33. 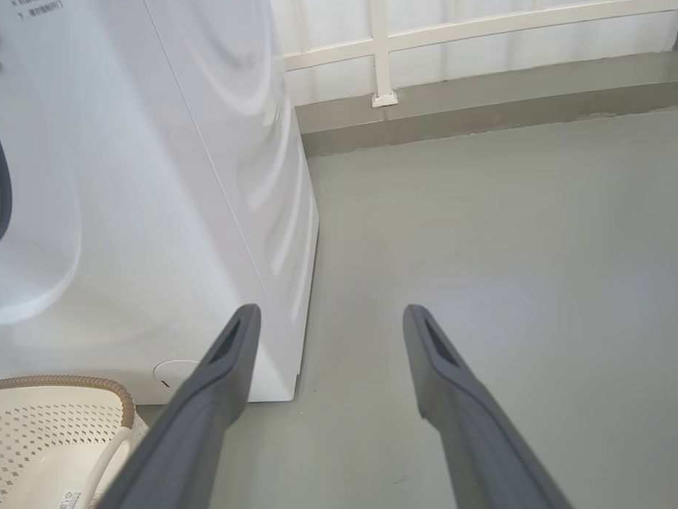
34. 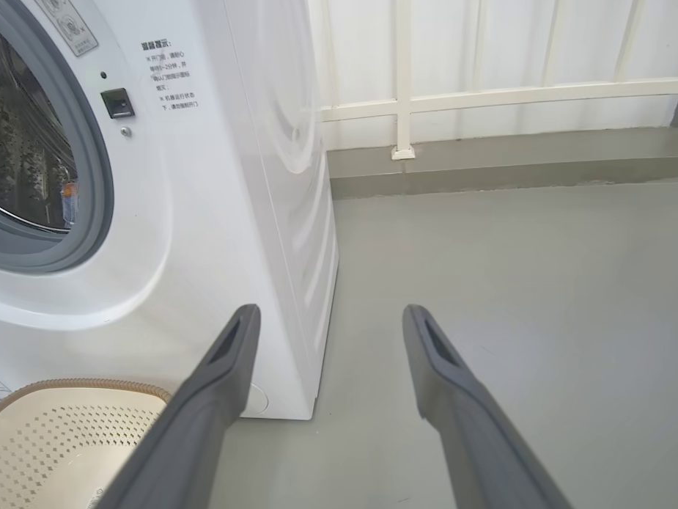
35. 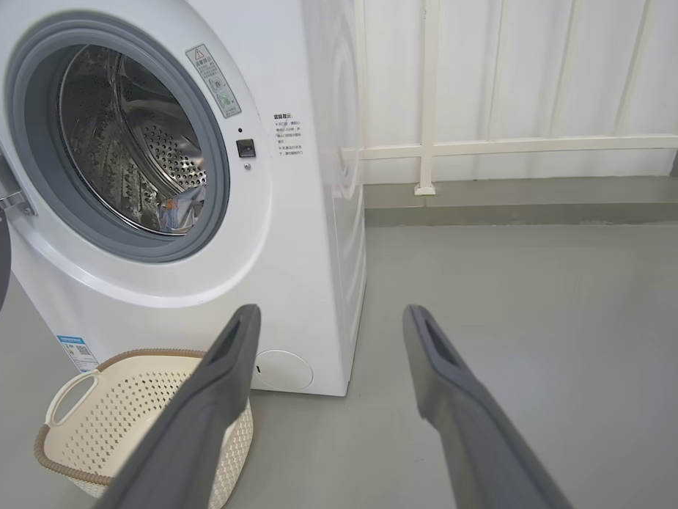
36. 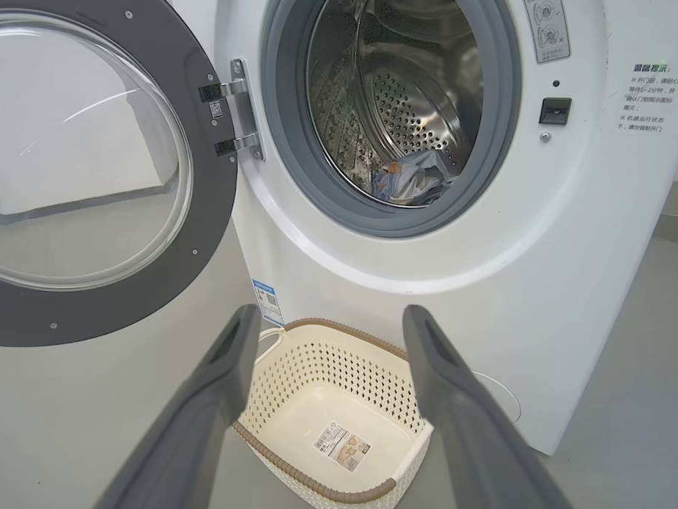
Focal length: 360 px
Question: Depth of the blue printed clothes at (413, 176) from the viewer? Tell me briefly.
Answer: It's 56.1 cm away.

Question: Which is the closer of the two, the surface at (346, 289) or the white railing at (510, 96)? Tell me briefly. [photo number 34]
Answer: Looks like the surface at (346, 289).

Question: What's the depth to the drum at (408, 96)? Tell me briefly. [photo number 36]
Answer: It's about 70.2 cm away.

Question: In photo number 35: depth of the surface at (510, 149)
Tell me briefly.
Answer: About 108.5 cm from the camera.

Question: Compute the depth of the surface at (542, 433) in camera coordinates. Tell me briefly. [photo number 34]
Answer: Estimated at 45.2 cm.

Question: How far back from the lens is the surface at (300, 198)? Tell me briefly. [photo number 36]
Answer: It's about 52.7 cm away.

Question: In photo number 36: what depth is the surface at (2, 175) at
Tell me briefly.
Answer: The surface at (2, 175) sits about 31.1 cm away.

